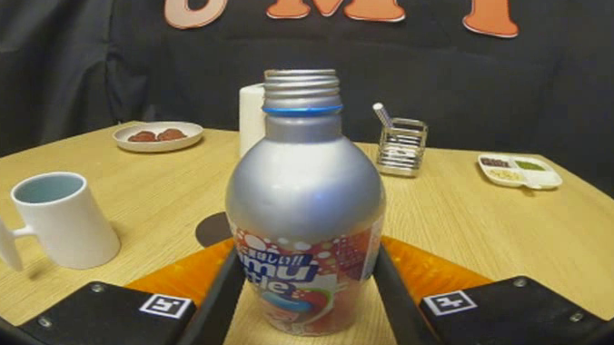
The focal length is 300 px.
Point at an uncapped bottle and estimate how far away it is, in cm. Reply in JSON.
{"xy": [305, 208], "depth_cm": 9.5}
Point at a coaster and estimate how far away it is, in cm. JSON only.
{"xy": [212, 229], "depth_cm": 30.0}
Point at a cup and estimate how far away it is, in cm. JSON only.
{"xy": [61, 219], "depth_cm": 16.7}
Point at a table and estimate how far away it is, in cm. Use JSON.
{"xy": [528, 235], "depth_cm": 27.5}
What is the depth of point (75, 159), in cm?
49.9
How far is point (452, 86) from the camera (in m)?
0.76
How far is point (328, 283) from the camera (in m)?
0.11
